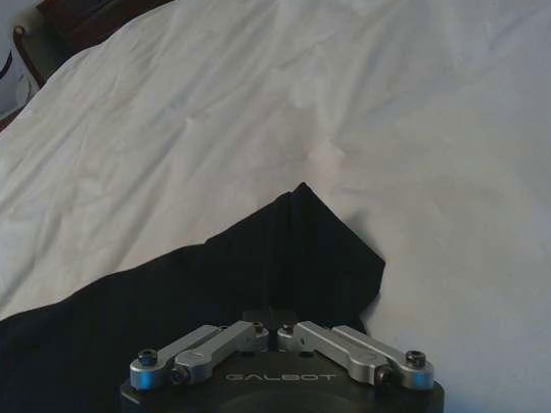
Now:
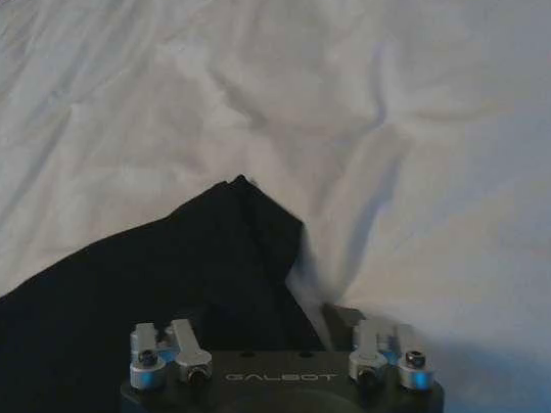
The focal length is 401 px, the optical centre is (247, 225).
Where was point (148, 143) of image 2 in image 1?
[252, 163]
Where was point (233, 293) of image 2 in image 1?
[318, 320]
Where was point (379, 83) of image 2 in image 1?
[498, 134]
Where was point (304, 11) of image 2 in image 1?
[424, 53]
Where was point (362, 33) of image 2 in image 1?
[485, 81]
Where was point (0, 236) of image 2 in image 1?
[109, 227]
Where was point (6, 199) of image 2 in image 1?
[118, 195]
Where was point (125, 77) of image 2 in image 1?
[238, 98]
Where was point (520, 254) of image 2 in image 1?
out of view
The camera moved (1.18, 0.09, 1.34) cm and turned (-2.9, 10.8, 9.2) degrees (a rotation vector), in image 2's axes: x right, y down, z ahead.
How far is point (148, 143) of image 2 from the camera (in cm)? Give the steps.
In image 1: (252, 163)
Lens distortion: small
Without the rotation = (252, 163) rotated by (2.9, -10.8, -9.2) degrees = (164, 147)
Shift in x = 164 - 148 = 16 px
Pixels from centre = 164 - 247 = -83 px
Depth = (focal length × move right - pixels from centre × move ahead) / shift = (401 × 1.18 - (-83) × 1.34) / 16 = (473.18 - (-111.22)) / 16 = 584.4 / 16 = 36.5 cm
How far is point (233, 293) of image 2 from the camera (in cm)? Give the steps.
In image 1: (318, 320)
Lens distortion: small
Without the rotation = (318, 320) rotated by (2.9, -10.8, -9.2) degrees = (254, 291)
Shift in x = 254 - 233 = 21 px
Pixels from centre = 254 - 247 = 7 px
Depth = (focal length × move right - pixels from centre × move ahead) / shift = (401 × 1.18 - 7 × 1.34) / 21 = (473.18 - 9.38) / 21 = 463.8 / 21 = 22.1 cm
